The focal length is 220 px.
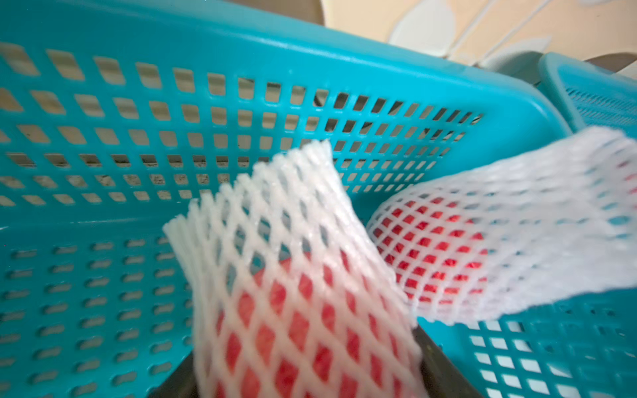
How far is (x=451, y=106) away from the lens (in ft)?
0.410

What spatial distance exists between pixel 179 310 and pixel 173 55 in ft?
0.398

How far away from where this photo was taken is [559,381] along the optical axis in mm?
132

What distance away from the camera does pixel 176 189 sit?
0.412 ft

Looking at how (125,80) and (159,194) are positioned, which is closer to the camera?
(125,80)

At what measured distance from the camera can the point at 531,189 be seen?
0.094m

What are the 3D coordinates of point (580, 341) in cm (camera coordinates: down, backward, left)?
(7.7, -12.5, -14.9)

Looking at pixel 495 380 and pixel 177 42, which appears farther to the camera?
pixel 495 380

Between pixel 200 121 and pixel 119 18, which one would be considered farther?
pixel 200 121

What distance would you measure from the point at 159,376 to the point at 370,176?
0.545ft

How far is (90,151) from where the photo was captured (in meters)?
0.094

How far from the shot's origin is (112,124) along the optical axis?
0.289 feet

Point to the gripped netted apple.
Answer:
[303, 310]

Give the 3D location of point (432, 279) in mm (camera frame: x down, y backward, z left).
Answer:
(40, -115, -60)

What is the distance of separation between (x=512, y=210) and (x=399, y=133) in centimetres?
6.6

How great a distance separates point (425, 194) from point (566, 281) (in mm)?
66

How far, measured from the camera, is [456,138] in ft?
0.505

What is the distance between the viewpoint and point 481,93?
0.401 ft
